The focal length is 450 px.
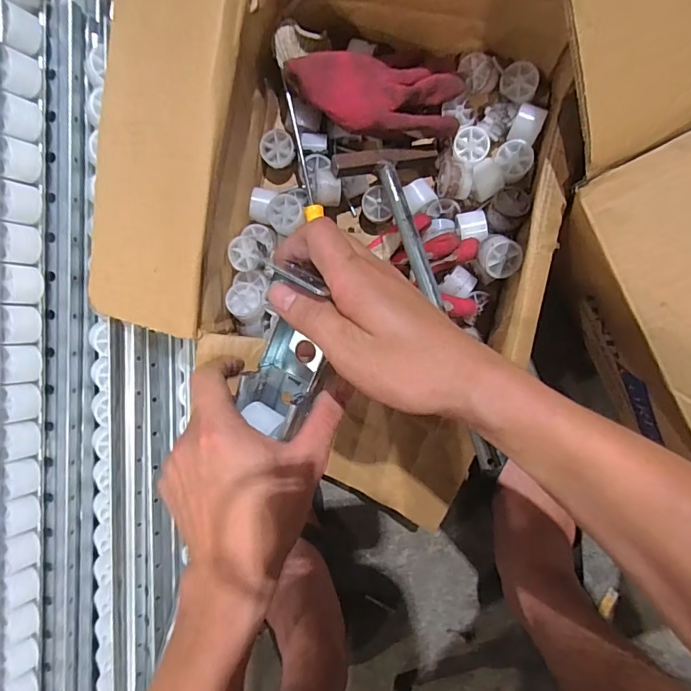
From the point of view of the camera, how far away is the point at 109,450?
45.7cm

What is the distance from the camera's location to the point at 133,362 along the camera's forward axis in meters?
0.459

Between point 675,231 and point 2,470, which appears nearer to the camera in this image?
point 675,231

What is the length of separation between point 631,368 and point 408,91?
1.001 feet

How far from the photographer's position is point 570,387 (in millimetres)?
478

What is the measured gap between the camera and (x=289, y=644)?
1.455ft

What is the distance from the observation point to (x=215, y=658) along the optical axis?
0.241 meters

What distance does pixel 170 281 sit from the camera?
0.377m

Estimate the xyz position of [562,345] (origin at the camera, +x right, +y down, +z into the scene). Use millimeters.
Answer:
(225, 0, 469)

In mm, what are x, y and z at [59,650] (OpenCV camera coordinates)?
(-298, 319, 471)

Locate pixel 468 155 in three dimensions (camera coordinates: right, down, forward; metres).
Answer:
(0.123, -0.189, 0.450)

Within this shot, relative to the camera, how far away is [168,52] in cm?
36.9

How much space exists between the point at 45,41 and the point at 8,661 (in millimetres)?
580

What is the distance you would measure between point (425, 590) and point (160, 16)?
0.615 m

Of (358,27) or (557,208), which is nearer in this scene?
(557,208)

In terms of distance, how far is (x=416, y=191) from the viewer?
445mm

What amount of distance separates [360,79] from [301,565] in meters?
0.468

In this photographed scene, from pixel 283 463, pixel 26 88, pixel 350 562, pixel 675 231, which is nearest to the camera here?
pixel 283 463

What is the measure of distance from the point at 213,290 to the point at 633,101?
1.157 feet

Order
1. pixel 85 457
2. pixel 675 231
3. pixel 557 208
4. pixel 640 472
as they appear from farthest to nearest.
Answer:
pixel 85 457
pixel 557 208
pixel 675 231
pixel 640 472

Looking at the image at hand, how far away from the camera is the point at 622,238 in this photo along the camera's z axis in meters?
0.331

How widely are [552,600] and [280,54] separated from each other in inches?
21.49

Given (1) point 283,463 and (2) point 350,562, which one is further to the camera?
(2) point 350,562
